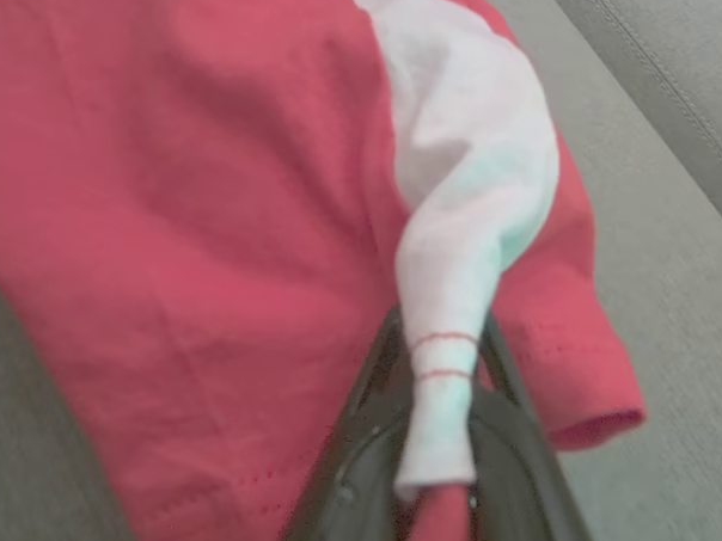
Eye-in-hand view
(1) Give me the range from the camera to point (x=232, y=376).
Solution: Around 10.0 centimeters.
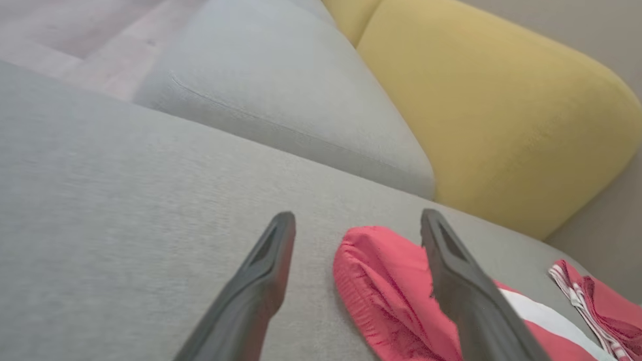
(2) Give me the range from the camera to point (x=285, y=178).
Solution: Around 32.5 centimeters.
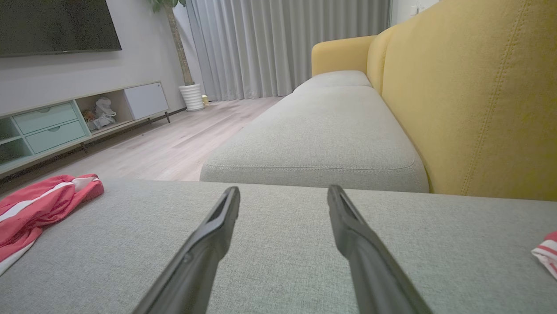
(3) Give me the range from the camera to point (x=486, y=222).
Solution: Around 21.9 centimeters.
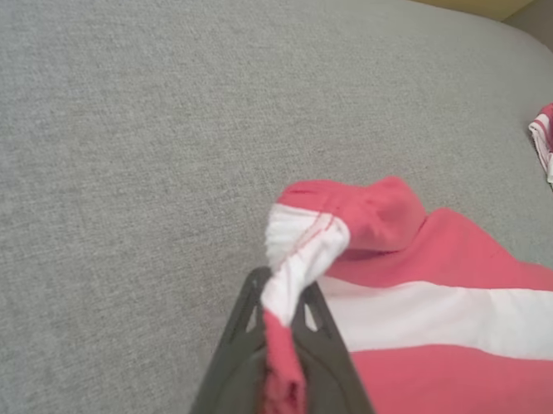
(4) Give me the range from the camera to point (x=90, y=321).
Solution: Around 14.2 centimeters.
